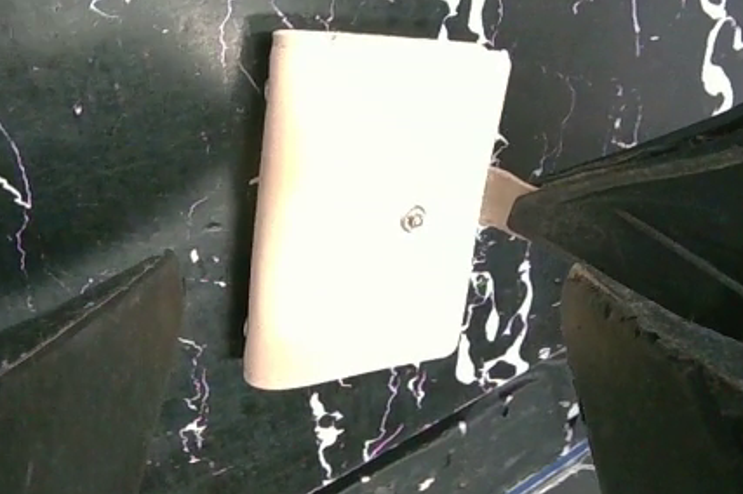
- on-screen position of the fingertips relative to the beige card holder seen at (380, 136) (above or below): below
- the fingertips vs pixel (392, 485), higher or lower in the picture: higher
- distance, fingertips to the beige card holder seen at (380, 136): 5.7 cm
